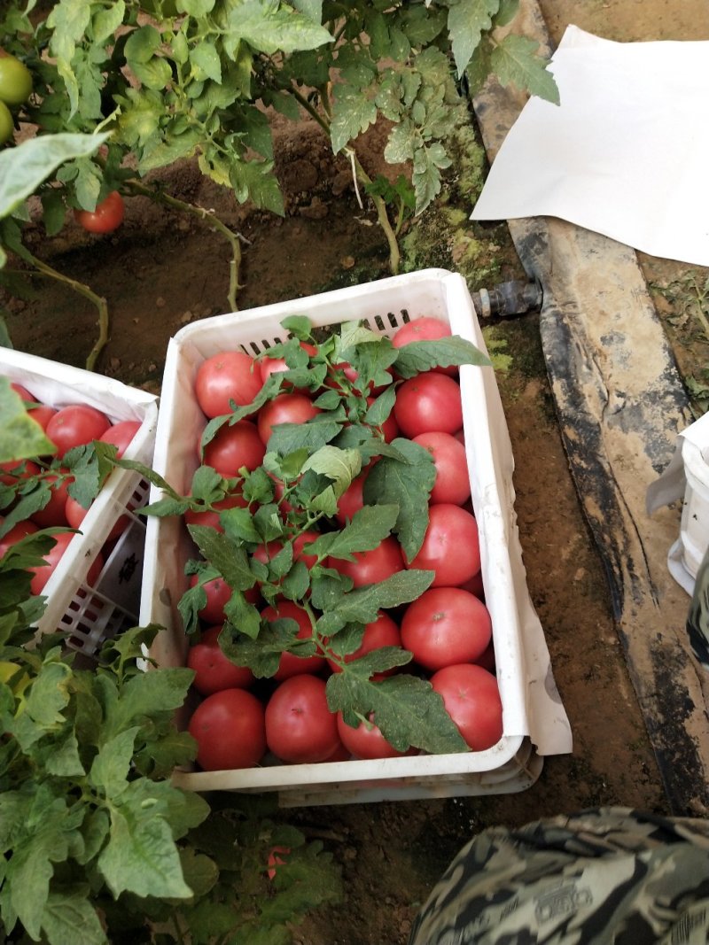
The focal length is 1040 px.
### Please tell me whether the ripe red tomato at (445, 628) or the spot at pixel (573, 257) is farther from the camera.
The spot at pixel (573, 257).

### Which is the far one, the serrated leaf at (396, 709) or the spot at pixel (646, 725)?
The spot at pixel (646, 725).

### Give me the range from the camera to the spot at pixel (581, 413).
1168 mm.

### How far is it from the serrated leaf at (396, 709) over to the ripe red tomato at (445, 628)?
95 mm.

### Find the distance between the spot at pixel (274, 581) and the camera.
875 mm.

